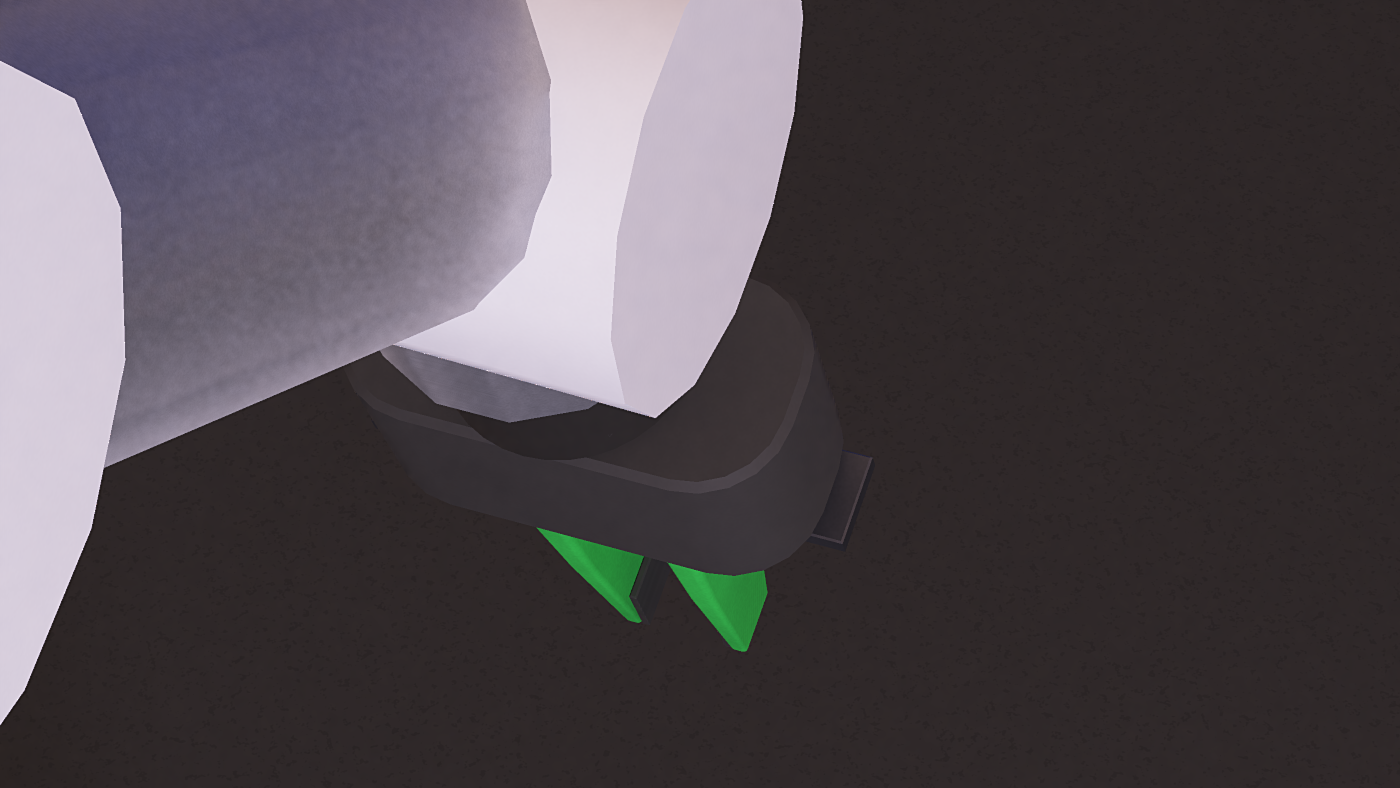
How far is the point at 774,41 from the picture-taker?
2.283 feet

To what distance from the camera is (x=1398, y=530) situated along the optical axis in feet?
3.914

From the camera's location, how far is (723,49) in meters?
0.665

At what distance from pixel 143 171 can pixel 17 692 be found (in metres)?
0.085

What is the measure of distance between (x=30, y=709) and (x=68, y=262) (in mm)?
749

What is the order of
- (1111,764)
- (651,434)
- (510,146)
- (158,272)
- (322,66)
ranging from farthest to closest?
1. (1111,764)
2. (651,434)
3. (510,146)
4. (322,66)
5. (158,272)

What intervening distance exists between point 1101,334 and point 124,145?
813 millimetres

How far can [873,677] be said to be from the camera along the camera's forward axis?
3.770 ft

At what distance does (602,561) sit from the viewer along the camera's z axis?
2.956ft

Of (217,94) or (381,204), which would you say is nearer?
(217,94)

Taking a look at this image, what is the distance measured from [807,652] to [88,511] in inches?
28.62

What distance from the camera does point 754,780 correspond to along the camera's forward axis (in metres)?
1.119

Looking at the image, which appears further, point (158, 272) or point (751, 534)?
point (751, 534)

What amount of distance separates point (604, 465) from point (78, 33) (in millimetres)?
301

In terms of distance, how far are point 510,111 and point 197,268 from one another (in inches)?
5.02

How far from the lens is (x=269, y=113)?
52.8cm

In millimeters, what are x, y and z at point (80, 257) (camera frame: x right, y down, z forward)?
(-76, -17, 422)

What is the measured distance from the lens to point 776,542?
811 millimetres

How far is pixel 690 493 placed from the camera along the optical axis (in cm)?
77.6

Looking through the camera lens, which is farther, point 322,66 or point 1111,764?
point 1111,764

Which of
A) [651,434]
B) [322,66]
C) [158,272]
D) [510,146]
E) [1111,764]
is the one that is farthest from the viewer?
[1111,764]

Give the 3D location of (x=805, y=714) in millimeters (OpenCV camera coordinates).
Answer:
(35, 106, 1138)

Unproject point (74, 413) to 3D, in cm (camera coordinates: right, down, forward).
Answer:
(-7.9, 0.2, 43.2)
